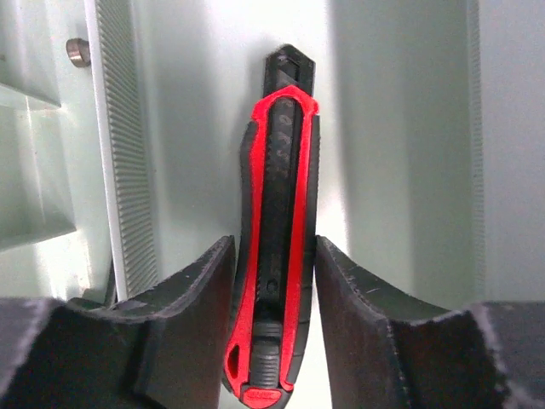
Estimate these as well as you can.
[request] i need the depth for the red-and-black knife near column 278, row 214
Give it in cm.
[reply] Around 14.6 cm.
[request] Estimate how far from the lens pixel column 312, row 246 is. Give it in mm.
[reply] Around 148 mm.
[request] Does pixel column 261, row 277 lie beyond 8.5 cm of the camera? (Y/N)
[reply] Y.
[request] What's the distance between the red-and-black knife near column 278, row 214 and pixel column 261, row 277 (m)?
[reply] Around 0.028 m.
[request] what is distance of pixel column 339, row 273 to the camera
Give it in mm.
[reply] Around 99 mm.
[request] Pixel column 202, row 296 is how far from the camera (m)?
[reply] Around 0.087 m.
